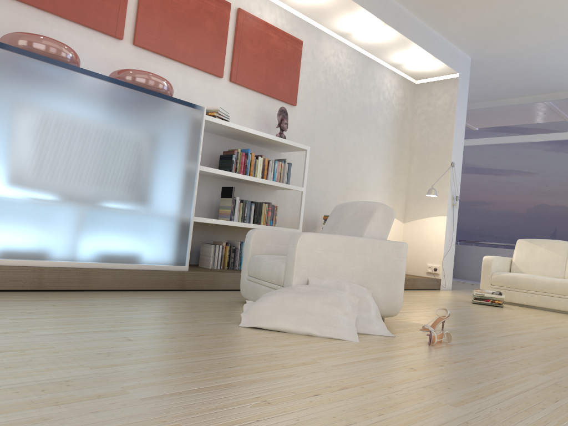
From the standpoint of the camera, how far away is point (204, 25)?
4919 mm

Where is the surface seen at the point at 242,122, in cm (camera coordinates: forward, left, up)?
(535, 46, 99)

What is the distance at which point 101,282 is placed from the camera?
356cm

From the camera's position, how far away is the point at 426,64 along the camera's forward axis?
7.14 meters

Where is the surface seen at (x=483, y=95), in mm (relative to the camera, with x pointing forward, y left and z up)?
(9259, -3753, 2219)

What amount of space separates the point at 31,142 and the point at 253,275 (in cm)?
174

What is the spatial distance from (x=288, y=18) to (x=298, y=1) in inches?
8.7

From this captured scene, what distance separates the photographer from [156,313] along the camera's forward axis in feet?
9.53

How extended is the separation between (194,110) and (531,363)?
3040 mm

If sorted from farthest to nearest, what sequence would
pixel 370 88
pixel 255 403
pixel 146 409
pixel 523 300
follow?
pixel 370 88 > pixel 523 300 > pixel 255 403 > pixel 146 409

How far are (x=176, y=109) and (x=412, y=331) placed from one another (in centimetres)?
248

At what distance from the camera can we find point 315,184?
6239mm

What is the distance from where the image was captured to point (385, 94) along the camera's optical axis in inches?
286

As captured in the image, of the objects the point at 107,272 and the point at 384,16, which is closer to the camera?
the point at 107,272

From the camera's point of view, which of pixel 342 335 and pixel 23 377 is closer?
pixel 23 377

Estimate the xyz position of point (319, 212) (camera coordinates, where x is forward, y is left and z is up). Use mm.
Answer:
(6300, -451, 4)

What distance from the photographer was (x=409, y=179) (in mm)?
7745

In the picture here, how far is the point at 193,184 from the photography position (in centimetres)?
413

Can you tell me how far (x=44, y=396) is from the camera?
4.61 feet

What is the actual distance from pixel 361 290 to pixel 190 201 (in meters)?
1.70

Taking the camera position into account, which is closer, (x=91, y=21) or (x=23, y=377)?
(x=23, y=377)

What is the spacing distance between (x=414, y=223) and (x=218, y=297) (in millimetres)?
4485

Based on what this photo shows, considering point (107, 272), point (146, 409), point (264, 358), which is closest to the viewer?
point (146, 409)
